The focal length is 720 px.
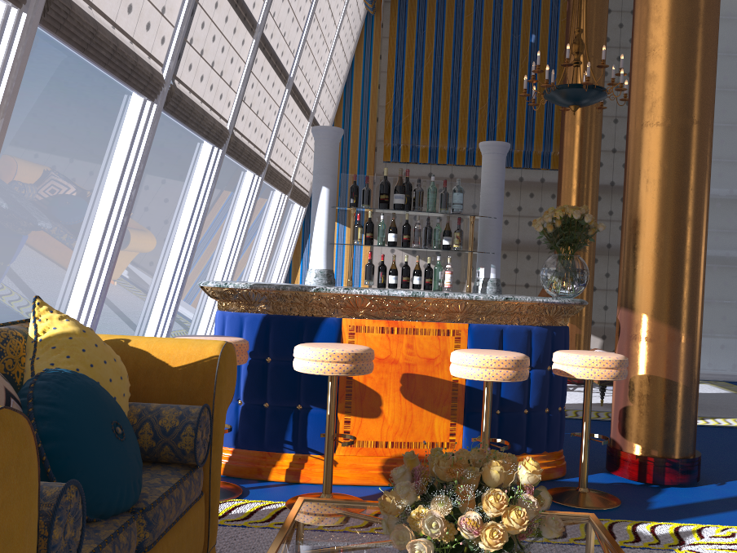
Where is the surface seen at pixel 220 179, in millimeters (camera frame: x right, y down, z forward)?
(-5541, -3649, 27540)

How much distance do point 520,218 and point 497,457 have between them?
8950 millimetres

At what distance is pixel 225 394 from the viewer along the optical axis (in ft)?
9.00

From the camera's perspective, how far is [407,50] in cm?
1045

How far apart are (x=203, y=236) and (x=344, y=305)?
24163 millimetres

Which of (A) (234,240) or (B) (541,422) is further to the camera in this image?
(A) (234,240)

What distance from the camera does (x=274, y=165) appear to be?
8.08m

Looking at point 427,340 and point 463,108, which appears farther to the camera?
point 463,108

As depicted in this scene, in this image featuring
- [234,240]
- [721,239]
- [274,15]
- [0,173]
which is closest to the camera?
[274,15]

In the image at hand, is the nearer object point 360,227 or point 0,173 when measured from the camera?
point 360,227

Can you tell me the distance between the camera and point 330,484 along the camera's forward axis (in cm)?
349

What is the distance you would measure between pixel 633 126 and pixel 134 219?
22.9 m

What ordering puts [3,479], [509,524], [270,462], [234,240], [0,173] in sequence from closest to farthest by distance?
[3,479], [509,524], [270,462], [234,240], [0,173]

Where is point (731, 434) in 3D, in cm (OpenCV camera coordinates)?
(302, 131, 584)

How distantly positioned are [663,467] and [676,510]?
462 mm

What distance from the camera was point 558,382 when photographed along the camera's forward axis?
4.19 meters

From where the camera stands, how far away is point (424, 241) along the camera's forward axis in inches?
240

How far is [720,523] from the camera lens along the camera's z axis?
137 inches

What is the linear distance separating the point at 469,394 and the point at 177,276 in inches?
122

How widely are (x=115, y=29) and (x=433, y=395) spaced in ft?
8.44

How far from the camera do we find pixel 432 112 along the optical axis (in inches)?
410

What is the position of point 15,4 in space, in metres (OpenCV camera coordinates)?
(-1.43, -1.11, 3.05)

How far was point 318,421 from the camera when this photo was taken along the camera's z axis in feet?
12.8
